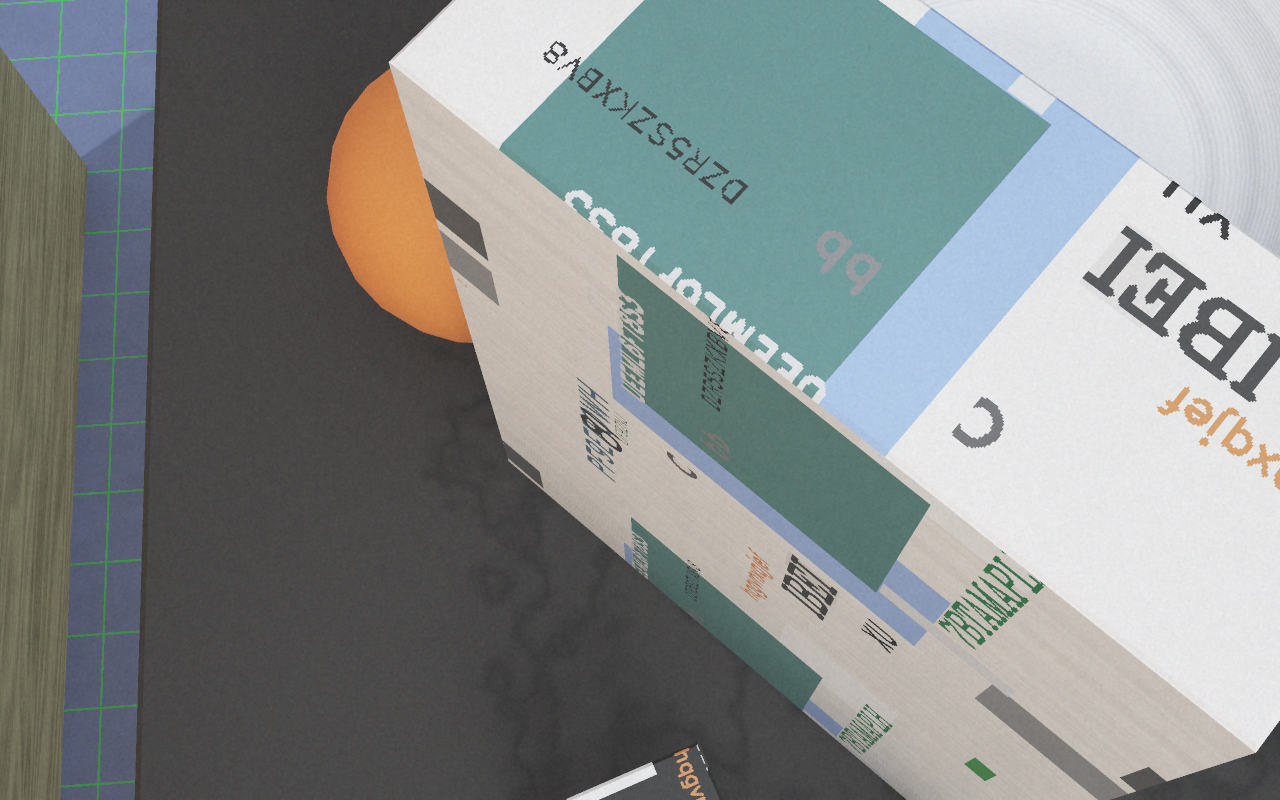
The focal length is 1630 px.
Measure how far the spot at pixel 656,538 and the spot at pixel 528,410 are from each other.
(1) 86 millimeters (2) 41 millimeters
(2) 41 millimeters

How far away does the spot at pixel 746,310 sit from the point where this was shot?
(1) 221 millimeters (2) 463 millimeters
(1) 221 millimeters

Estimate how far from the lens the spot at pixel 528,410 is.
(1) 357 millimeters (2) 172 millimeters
(1) 357 millimeters

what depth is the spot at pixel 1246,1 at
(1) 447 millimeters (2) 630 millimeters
(1) 447 millimeters

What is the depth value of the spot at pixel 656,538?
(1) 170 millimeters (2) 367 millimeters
(2) 367 millimeters

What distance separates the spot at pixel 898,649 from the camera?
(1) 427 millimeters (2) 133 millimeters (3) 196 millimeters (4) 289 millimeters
(4) 289 millimeters

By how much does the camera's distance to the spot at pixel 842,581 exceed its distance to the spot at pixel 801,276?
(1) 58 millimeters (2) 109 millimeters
(1) 58 millimeters

